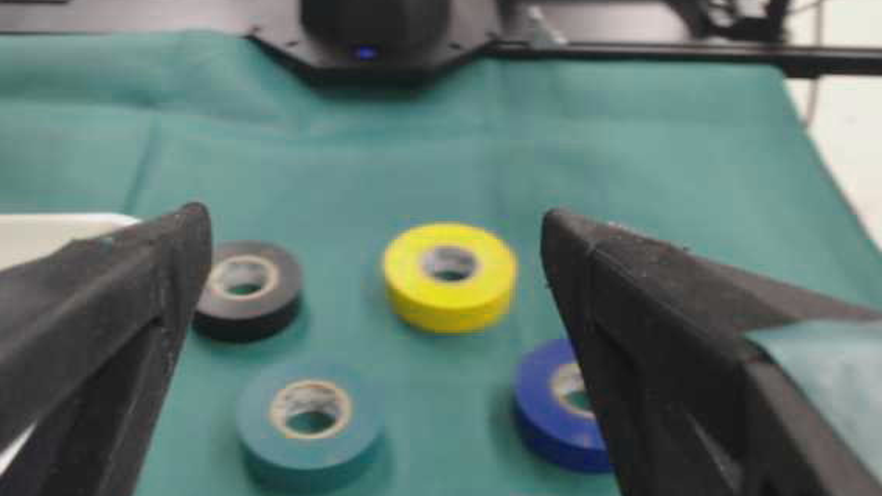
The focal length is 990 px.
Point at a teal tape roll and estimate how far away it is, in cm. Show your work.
Position in the image: (308, 414)
Edges: (239, 433), (379, 420)
Size in pixels = √((379 − 239)² + (433 − 420)²) = 141 px
Physical size ≈ 6.9 cm
Depth = focal length × physical size / size in pixels = 990 × 6.9 / 141 = 48.4 cm
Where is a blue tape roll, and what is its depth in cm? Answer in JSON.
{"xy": [559, 431], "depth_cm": 47.7}
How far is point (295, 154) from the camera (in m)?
0.693
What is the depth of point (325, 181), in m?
0.670
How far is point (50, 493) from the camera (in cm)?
12.6
